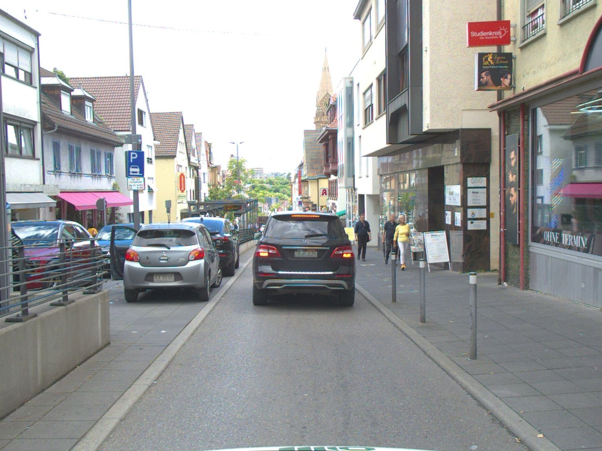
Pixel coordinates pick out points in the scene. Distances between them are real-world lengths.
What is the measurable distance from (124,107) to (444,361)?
45343mm

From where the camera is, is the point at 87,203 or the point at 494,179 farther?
the point at 87,203

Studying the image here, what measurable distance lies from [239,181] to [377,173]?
21.5 meters

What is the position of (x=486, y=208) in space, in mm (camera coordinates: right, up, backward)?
(4938, 435, -16249)

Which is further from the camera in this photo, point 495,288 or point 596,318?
point 495,288

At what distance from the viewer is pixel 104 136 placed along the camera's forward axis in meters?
39.2

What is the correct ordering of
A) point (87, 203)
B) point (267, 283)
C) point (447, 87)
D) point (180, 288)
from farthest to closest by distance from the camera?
point (87, 203) > point (447, 87) > point (180, 288) > point (267, 283)

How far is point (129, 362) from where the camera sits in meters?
6.60

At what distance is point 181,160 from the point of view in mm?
71695

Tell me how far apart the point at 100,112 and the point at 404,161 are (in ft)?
105

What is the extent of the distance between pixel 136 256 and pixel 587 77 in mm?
8179

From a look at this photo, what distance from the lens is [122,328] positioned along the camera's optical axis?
8.72 m

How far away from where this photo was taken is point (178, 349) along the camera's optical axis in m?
7.29

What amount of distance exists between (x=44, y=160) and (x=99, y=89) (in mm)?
20712

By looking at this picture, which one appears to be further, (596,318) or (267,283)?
(267,283)

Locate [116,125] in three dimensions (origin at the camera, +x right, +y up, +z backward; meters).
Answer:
(-14.21, 7.36, -46.69)

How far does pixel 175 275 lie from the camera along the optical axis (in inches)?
449

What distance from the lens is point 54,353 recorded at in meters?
5.65

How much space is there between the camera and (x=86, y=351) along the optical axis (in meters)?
6.55

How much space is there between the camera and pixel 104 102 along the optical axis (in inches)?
1916

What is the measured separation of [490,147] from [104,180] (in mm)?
30864

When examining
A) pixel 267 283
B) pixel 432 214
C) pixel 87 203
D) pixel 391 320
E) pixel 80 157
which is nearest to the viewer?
pixel 391 320

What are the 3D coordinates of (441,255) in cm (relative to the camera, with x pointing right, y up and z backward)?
(406, -83, -1753)
